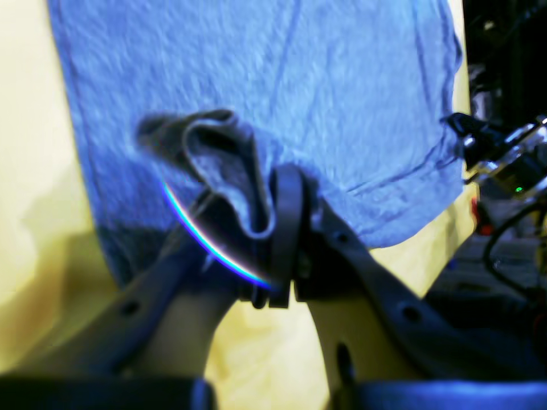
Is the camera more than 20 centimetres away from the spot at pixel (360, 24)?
yes
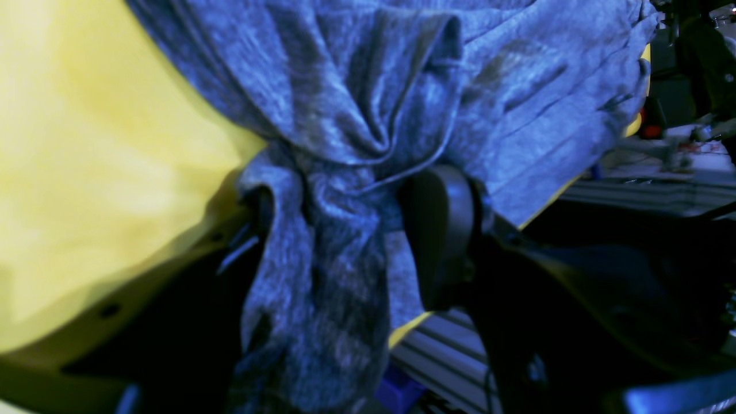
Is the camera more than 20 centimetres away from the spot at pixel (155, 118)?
no
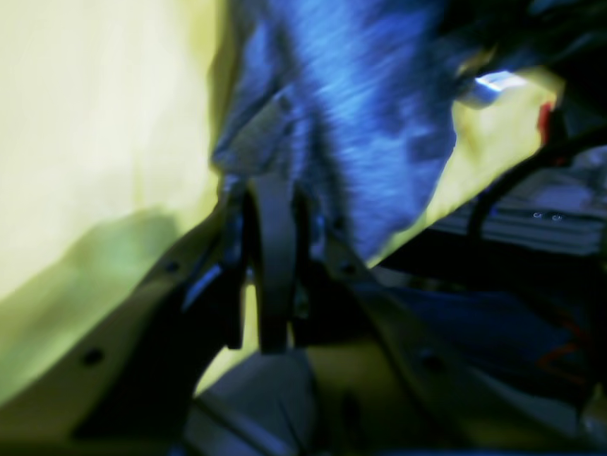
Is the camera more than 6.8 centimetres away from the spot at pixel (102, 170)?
yes
